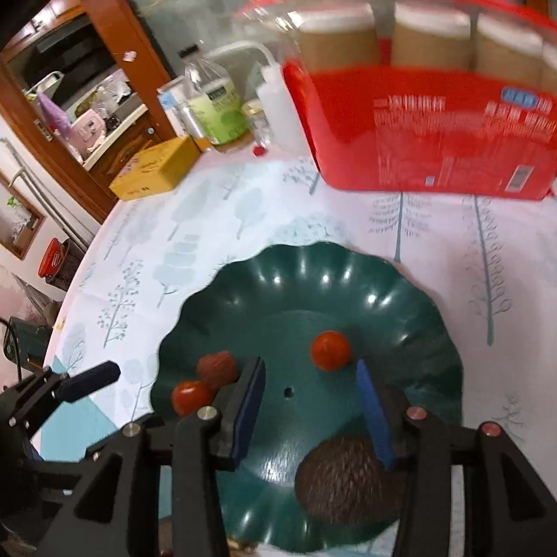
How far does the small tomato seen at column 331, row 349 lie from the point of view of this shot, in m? The small tomato seen at column 331, row 349 sits about 0.168 m away.
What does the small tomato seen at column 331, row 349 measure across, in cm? About 2.8 cm across.
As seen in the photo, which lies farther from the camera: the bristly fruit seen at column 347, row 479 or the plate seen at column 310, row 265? the plate
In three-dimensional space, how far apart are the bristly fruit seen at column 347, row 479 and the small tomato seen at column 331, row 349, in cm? About 8.4 cm.
